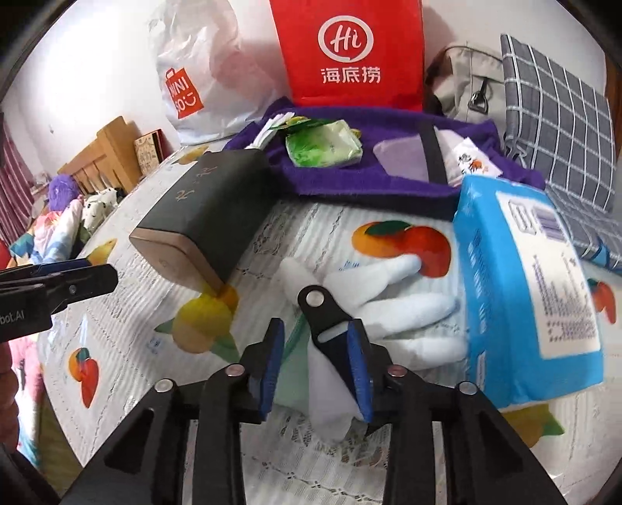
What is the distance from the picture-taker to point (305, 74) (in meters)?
0.31

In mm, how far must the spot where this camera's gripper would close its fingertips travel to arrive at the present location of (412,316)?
59

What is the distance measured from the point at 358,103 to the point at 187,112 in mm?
301

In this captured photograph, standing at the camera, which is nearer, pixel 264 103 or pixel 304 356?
pixel 304 356

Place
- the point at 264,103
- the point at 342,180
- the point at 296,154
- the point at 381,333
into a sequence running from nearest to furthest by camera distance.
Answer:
the point at 381,333
the point at 342,180
the point at 296,154
the point at 264,103

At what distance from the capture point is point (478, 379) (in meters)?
0.10

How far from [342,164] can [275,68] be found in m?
0.30

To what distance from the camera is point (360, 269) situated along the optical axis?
0.17 metres

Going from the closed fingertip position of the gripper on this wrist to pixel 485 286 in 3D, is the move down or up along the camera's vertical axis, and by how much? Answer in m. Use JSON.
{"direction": "up", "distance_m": 0.024}

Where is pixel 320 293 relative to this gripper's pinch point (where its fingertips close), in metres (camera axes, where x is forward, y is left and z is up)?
(0.015, -0.002, 0.019)

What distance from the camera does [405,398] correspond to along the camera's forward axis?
0.202 feet

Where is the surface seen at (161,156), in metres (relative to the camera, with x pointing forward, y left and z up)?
(0.647, 0.542, 0.378)

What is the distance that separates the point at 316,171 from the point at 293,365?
0.528ft

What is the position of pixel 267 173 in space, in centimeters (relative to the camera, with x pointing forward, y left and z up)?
(20.4, 4.5, 8.3)

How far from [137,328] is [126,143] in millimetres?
865

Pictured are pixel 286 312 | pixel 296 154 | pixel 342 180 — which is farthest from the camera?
pixel 296 154

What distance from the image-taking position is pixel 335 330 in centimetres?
12.9

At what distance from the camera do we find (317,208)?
225 mm

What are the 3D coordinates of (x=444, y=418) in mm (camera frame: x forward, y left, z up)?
(61, -44, -53)

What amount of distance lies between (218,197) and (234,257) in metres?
0.05

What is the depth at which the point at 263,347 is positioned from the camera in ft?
0.30

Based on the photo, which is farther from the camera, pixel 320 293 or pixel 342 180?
pixel 342 180

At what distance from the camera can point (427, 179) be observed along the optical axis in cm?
22.2

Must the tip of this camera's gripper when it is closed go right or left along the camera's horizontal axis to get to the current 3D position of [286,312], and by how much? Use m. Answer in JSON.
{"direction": "left", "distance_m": 0.022}

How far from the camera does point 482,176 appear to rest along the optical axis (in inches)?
5.42

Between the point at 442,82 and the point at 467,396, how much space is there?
0.42 m
